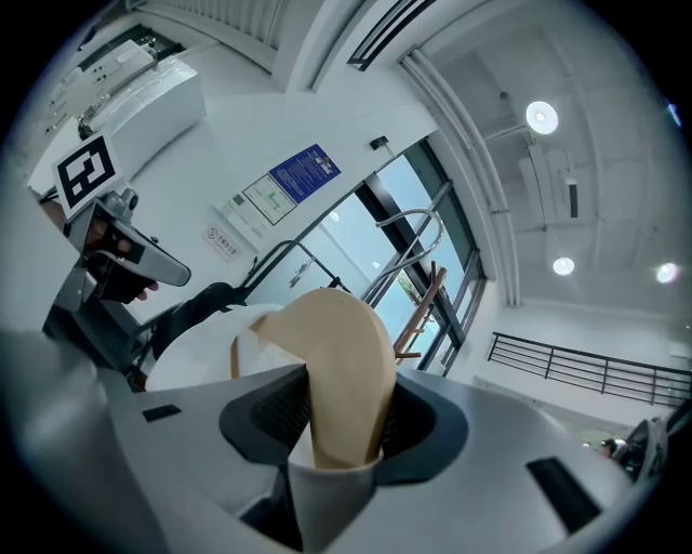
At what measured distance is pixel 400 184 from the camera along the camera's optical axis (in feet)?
6.613

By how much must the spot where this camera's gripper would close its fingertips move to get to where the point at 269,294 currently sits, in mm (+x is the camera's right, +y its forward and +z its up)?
(-609, 1134, -82)

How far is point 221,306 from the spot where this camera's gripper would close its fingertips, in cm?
92.0

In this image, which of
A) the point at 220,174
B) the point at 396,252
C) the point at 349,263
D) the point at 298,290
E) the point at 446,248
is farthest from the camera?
the point at 446,248

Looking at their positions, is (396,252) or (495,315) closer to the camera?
(396,252)

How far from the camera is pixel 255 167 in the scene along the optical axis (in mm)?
856

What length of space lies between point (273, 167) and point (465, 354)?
4351 mm

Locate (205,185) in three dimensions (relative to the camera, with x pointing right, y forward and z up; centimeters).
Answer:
(-86.0, 73.8, 56.7)

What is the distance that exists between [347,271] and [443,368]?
309.4 centimetres

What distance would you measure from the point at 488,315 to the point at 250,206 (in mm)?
4691

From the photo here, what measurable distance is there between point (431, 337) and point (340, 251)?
2.156 meters

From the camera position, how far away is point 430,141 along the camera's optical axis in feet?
7.230

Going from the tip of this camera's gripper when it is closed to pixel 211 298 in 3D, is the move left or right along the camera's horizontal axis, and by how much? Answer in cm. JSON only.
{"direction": "left", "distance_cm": 69.5}

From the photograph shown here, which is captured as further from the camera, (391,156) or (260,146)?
(391,156)

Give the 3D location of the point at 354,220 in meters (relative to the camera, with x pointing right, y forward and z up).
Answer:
(0.080, 1.650, 0.604)

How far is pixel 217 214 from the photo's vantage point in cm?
79.7

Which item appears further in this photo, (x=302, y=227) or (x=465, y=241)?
(x=465, y=241)

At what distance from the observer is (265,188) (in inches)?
35.23

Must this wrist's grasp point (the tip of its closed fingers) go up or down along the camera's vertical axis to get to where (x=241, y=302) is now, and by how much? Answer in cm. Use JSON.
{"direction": "down", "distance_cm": 8.2}

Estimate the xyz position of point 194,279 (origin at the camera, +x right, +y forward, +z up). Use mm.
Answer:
(-900, 761, -9)

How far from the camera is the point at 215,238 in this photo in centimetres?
81.0

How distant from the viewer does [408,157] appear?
2.119m

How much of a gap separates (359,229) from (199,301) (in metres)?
1.497

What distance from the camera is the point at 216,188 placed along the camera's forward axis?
76.9 cm

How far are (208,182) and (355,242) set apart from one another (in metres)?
1.337

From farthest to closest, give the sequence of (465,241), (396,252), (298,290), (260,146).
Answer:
(465,241) > (396,252) > (298,290) > (260,146)

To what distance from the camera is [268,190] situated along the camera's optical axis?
2.967ft
